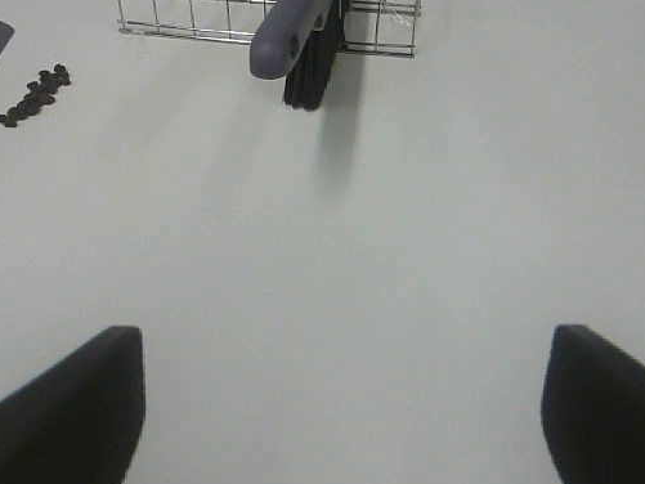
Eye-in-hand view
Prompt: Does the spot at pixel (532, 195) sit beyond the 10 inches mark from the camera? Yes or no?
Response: Yes.

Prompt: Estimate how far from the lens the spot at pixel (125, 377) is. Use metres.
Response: Maybe 0.111 metres.

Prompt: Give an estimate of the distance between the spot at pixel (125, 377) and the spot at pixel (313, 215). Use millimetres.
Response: Looks like 380 millimetres.

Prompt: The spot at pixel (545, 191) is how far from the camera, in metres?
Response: Somewhere near 0.504 metres.

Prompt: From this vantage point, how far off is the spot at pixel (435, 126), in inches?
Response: Estimated at 22.0 inches.

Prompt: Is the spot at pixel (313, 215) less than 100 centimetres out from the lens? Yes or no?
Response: Yes.

